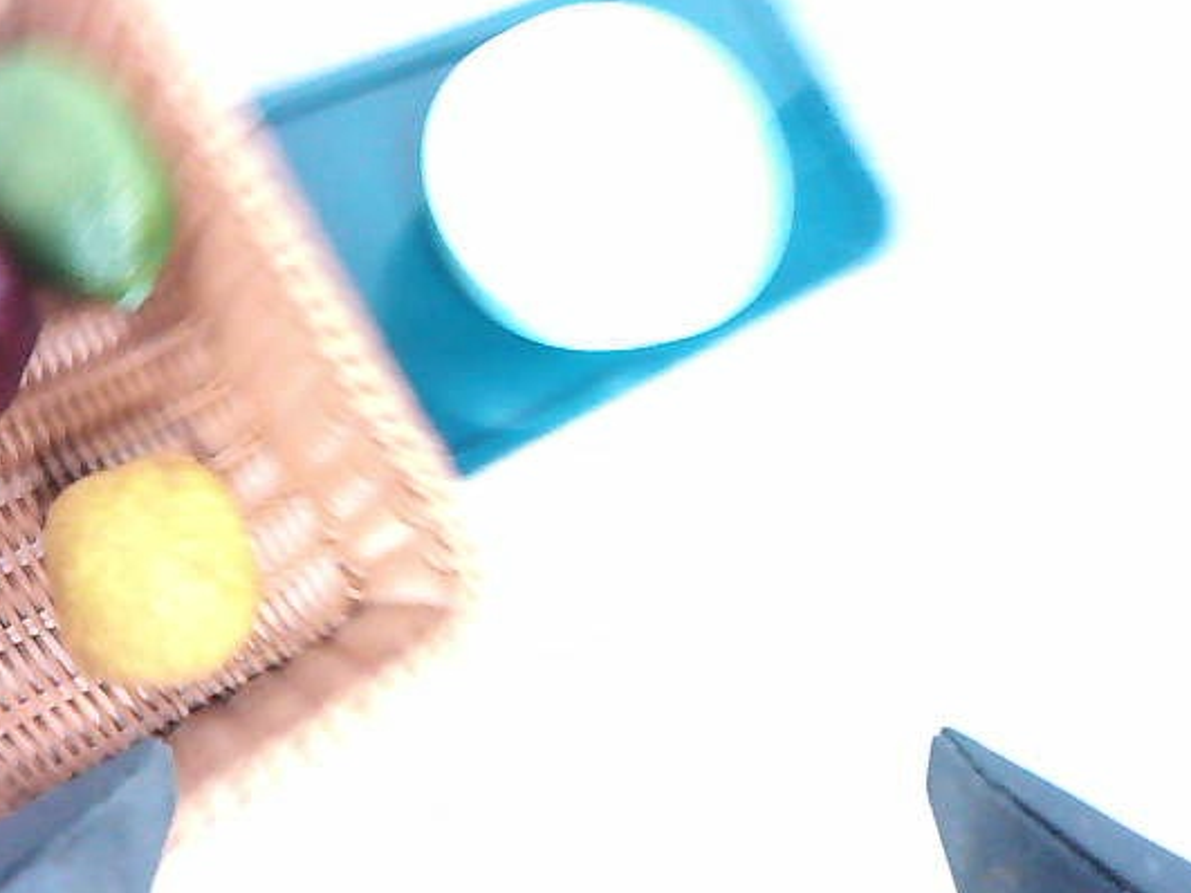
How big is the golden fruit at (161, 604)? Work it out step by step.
Actual size ≈ 6.8 cm
Edges: (126, 463), (181, 683)
Size in pixels = √((181 - 126)² + (683 - 463)²) = 227 px
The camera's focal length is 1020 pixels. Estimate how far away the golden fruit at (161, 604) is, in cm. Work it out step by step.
Depth = focal length · actual size / size in pixels = 1020 · 6.8 / 227 = 30.6 cm
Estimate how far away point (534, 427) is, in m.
0.41
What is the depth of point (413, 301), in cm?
40.1
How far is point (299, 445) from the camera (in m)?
0.35
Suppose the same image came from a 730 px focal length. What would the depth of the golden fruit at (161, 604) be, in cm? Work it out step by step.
Depth = focal length · actual size / size in pixels = 730 · 6.8 / 227 = 21.9 cm
